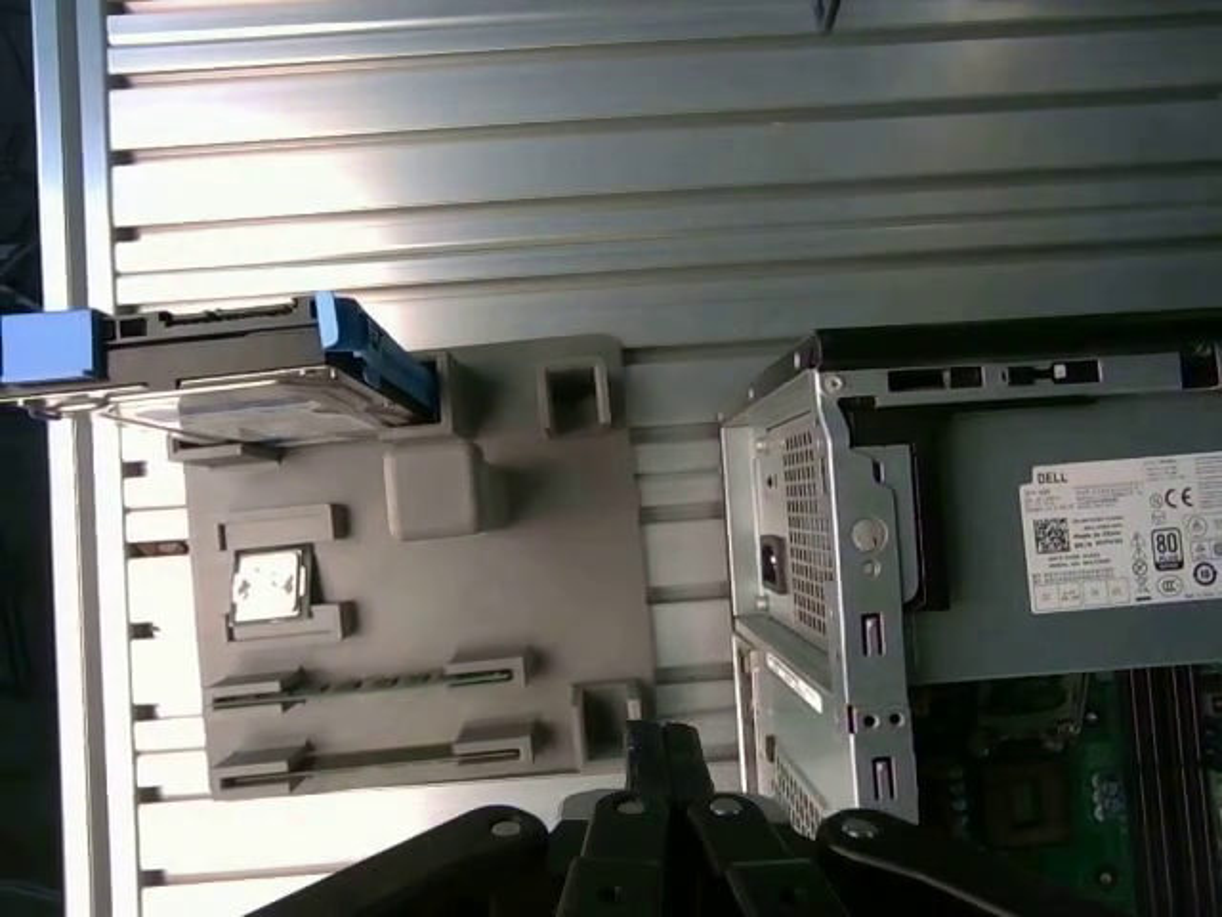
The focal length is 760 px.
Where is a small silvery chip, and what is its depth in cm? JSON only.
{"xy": [270, 577], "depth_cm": 35.7}
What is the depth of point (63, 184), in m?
0.377
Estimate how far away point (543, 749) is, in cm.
36.3
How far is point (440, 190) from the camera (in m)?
0.382
